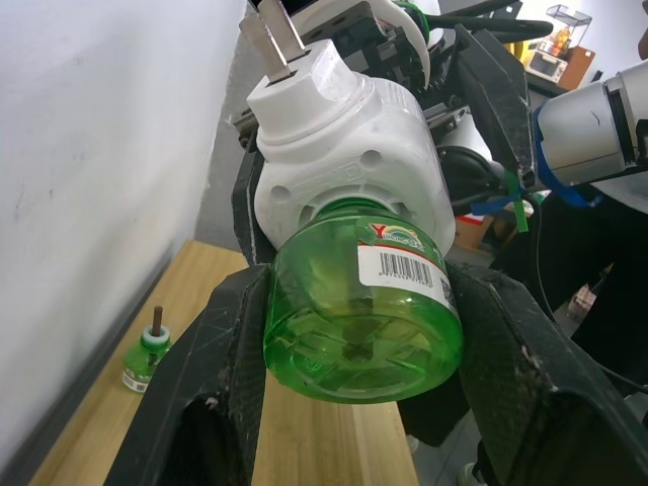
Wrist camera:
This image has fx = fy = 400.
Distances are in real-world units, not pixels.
1. Estimate the distance that separates point (360, 92) and point (367, 206). Roughly is fine.
29 mm
2. Depth estimate for point (62, 448), please. Roughly is fine.
289 mm
3. Which is the far one, point (434, 158) or point (259, 330)?
point (434, 158)
4. Depth of point (475, 291) from the viewer? Roughly is fine.
78 mm
5. Give me the depth of point (324, 376). Roughly is fine.
86 mm
6. How far into the scene is point (360, 92), counting from the camera? Roughly is fine.
101 mm
